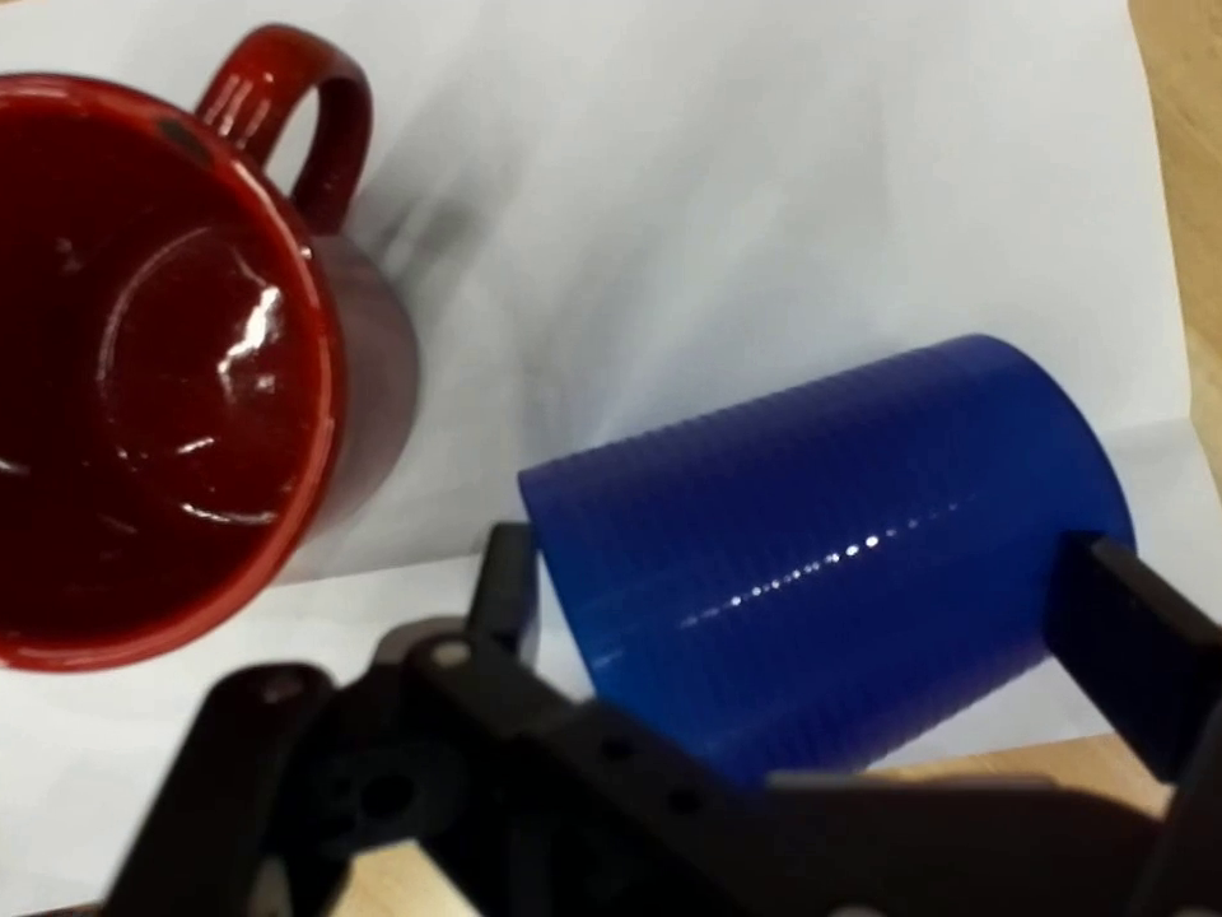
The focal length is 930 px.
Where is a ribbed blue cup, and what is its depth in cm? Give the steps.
Location: (801, 545)
Endpoints: (790, 389), (899, 745)
Size in pixels = √((899 - 790)² + (745 - 389)²) = 372 px
Physical size ≈ 6.4 cm
Depth = focal length × physical size / size in pixels = 930 × 6.4 / 372 = 16.0 cm
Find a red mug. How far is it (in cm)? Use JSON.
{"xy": [110, 333], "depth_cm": 21.5}
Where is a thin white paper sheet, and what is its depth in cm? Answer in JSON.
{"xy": [716, 195], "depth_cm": 22.0}
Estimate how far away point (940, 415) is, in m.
0.161
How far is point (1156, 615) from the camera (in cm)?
12.9
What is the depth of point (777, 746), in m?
0.142
